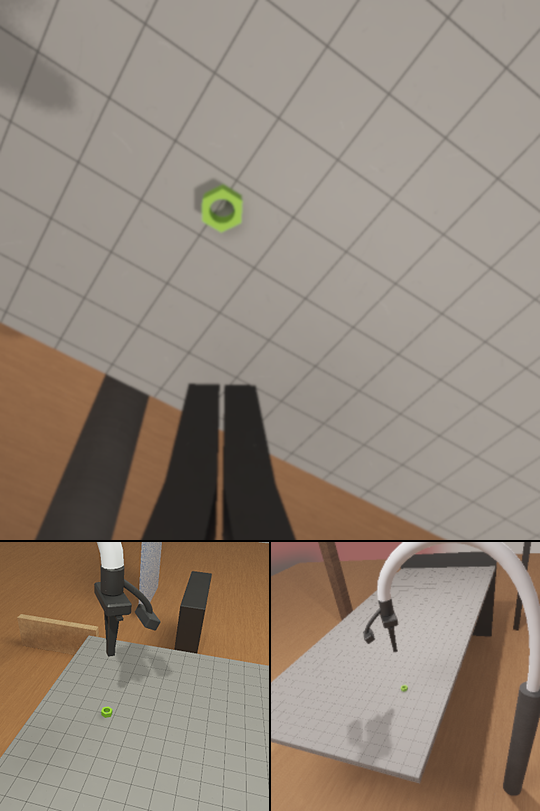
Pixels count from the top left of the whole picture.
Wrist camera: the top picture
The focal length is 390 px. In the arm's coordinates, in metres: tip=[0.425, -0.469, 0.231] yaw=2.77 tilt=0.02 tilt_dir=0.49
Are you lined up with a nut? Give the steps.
Nut: at (216, 219)
Spot straight below the gripper: (229, 198)
Error right in the picture ≈ -0.009 m
Error up in the picture ≈ -0.016 m
Picture right, in the arm's axes = (cos(yaw), sin(yaw)) = (cos(2.77), sin(2.77)) = (-0.932, 0.363)
Picture up, in the arm's axes = (-sin(yaw), cos(yaw)) = (-0.363, -0.932)
Move = error right × picture right + error up × picture up = -0.009 × (-0.932, 0.363) + (-0.016) × (-0.363, -0.932) = (0.014, 0.012) m
Goal = tip + move = (0.425, -0.469) + (0.014, 0.012) = (0.439, -0.457) m
Distance to move = √(0.014² + 0.012²) = 0.018 m
Lined up (within 0.02 m)? 0.018 < 0.02, so yes
